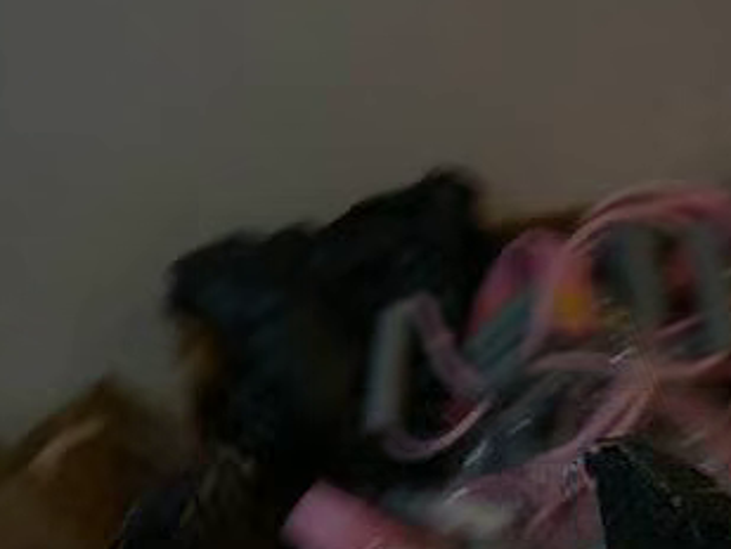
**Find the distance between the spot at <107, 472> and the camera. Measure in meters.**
0.928

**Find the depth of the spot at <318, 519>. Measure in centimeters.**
68.1

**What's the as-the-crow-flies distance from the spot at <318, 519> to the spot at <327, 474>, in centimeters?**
8.6

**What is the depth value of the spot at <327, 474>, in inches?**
30.2

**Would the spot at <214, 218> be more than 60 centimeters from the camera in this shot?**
yes

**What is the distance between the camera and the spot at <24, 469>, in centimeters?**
89.0

